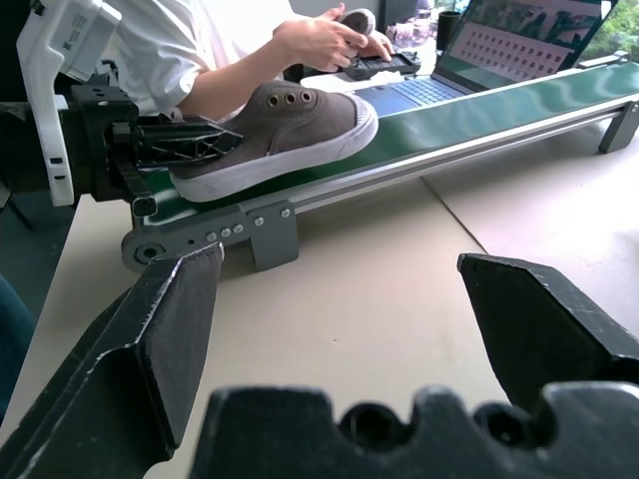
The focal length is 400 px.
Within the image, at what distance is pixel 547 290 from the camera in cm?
7.0

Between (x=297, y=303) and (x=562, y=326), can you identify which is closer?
(x=562, y=326)

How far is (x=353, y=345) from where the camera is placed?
0.954ft

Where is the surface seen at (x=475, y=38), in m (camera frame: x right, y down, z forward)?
(0.260, -0.325, 0.632)

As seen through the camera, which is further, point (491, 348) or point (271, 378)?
point (271, 378)

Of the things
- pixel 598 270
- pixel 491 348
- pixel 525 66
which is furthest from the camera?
pixel 525 66

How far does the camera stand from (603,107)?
0.41m

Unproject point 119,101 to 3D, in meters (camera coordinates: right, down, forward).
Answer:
(-0.114, -0.080, 0.227)

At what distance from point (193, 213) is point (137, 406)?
0.24 meters

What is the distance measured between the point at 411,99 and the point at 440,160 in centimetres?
35.1

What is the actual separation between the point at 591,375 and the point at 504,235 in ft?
1.13

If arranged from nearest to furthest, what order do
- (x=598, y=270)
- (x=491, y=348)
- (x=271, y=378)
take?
(x=491, y=348) → (x=271, y=378) → (x=598, y=270)

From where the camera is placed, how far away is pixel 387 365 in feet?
0.91

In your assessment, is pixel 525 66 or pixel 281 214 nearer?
pixel 281 214

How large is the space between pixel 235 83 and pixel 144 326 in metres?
0.62

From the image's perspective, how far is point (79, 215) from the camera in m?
0.41

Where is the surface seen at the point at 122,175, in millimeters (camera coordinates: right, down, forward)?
(-115, -38, 234)

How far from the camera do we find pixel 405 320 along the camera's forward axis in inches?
12.13

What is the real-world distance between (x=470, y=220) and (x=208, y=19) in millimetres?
571

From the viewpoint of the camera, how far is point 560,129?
0.40m

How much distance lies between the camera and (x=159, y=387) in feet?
0.20

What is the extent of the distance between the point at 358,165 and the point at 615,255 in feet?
0.80

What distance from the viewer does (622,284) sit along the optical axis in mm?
320
